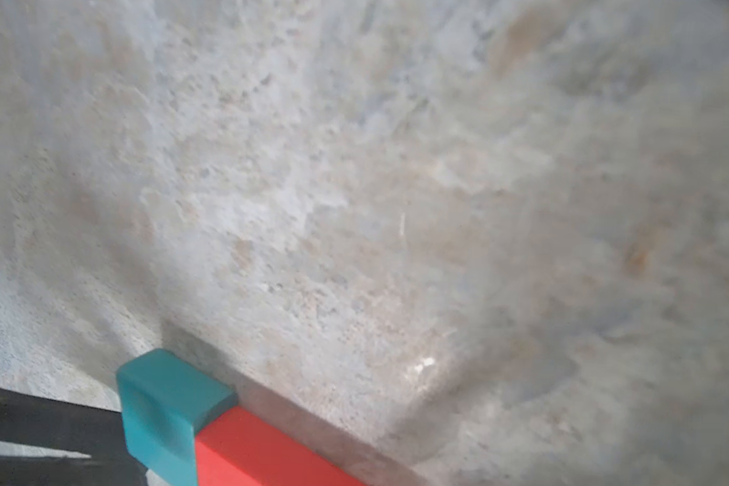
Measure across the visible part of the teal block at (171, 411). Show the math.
Physical size ~ 3.1 cm
Edges: (142, 463), (196, 369)
Size in the image = sqrt((196 - 142)**2 + (463 - 369)**2) = 108 px
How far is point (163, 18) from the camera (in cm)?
9.1
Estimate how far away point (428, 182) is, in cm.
7.3
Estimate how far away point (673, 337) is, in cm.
6.2
